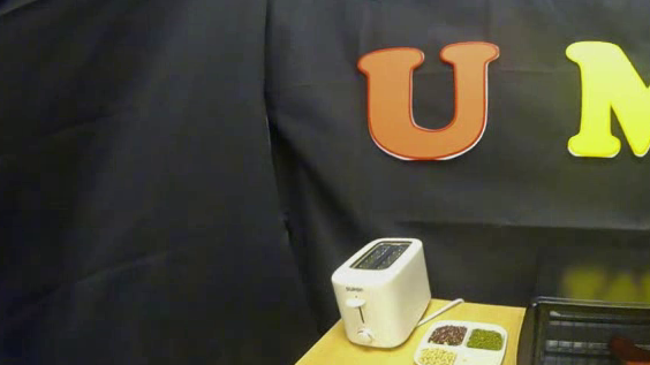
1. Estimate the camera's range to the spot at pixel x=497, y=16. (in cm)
about 65.7 cm
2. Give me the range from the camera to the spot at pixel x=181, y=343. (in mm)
about 729 mm
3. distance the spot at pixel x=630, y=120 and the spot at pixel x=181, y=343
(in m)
about 1.097 m
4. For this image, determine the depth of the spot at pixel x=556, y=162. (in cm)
about 61.7 cm
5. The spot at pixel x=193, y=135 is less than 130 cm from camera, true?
yes
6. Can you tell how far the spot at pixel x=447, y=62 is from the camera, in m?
about 0.720 m
